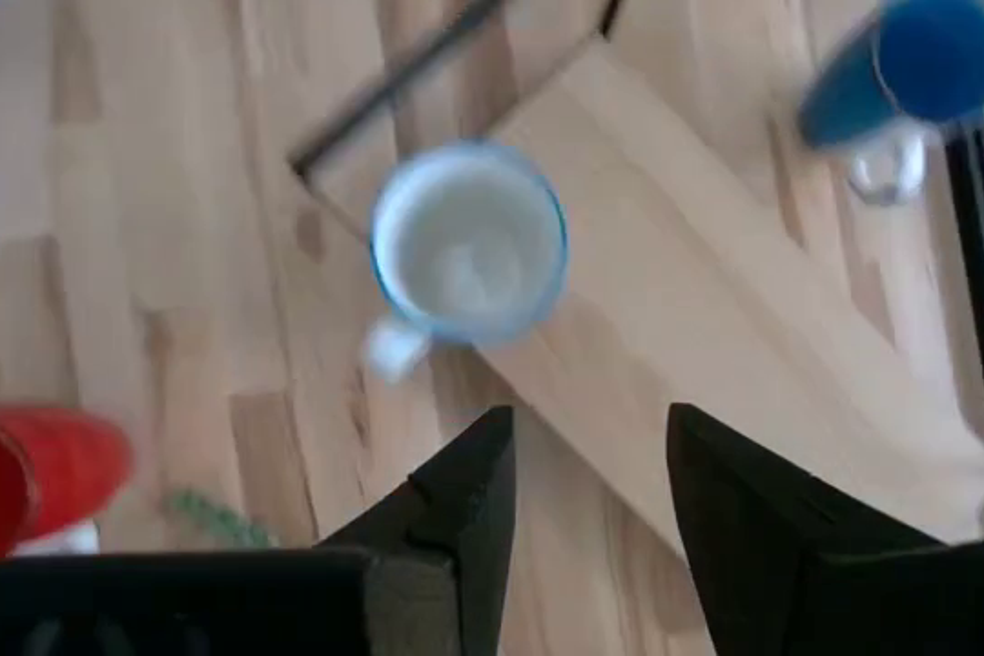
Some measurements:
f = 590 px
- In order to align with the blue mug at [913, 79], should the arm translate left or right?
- For the blue mug at [913, 79], it's right.
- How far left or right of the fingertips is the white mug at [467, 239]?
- Looks like 4.4 cm left.
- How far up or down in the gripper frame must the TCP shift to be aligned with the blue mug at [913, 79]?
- Move 7.4 cm up.
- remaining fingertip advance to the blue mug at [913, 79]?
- About 30.7 cm, forward only.
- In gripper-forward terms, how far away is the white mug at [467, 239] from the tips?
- Approximately 16.4 cm.
